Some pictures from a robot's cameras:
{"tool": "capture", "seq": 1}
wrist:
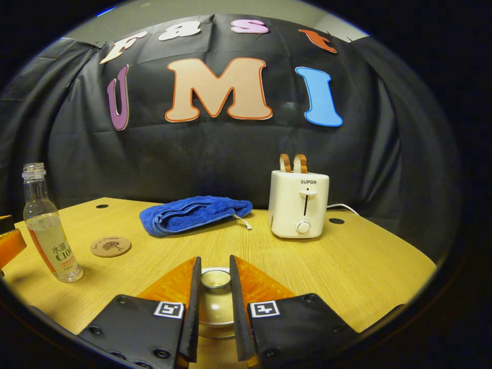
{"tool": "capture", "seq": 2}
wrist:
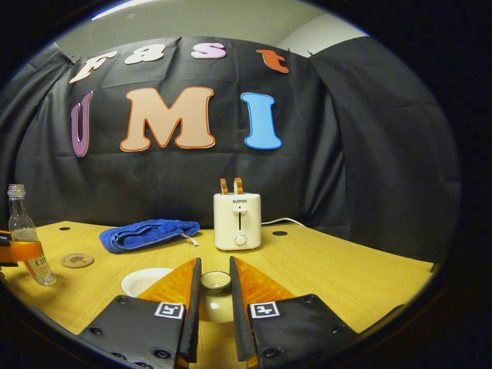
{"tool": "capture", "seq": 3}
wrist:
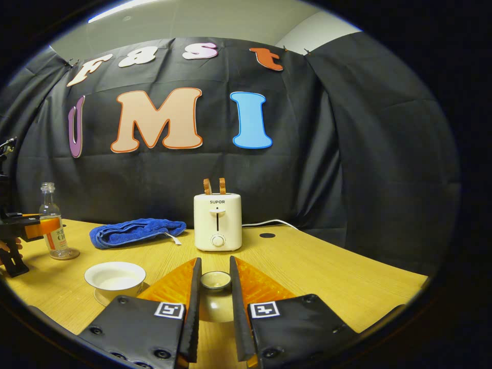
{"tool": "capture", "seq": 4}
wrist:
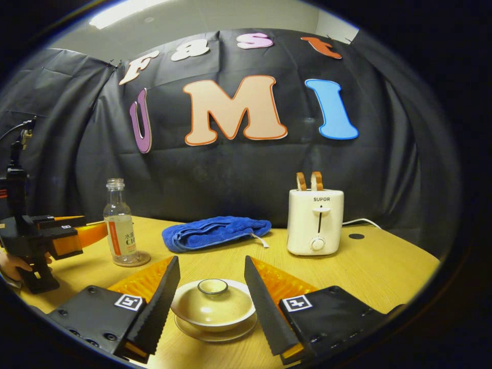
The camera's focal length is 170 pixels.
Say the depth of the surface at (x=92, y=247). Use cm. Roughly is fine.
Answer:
28 cm
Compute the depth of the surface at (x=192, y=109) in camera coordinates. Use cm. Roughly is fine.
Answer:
58 cm
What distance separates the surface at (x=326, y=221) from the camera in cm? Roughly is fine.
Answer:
33 cm
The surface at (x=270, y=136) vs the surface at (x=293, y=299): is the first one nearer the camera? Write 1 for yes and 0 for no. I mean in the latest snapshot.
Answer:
0
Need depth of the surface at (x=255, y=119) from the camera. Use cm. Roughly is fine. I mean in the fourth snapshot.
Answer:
56 cm
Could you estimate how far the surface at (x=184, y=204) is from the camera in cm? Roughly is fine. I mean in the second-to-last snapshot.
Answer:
62 cm
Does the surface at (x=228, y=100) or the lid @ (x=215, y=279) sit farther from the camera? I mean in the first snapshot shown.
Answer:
the surface at (x=228, y=100)
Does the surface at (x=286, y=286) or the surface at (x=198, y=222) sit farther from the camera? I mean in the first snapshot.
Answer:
the surface at (x=198, y=222)
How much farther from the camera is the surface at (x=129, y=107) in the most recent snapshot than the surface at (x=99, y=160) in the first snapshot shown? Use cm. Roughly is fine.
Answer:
8 cm
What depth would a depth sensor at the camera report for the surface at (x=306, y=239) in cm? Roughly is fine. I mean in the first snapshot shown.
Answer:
38 cm
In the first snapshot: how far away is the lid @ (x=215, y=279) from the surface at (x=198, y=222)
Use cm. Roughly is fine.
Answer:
30 cm
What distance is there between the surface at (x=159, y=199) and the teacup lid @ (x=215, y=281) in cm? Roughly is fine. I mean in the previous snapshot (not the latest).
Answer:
58 cm
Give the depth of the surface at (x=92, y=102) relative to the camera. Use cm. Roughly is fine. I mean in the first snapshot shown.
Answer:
44 cm
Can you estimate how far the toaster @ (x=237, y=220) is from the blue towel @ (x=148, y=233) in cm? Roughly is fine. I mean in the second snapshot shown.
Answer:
29 cm
